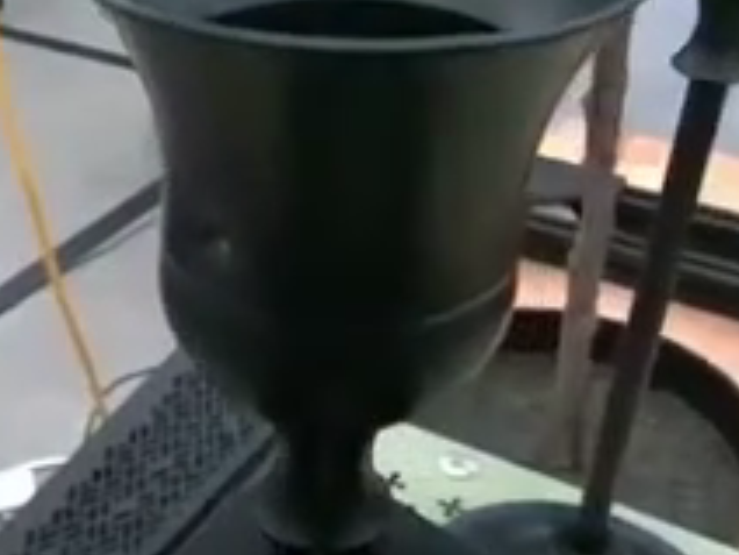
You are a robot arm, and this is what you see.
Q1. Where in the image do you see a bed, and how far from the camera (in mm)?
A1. Not in the image

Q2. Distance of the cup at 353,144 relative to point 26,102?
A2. 2760 mm

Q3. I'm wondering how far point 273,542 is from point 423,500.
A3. 177 mm

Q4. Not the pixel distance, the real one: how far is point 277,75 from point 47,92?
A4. 2812 mm

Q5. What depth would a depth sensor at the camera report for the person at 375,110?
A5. Not in this picture

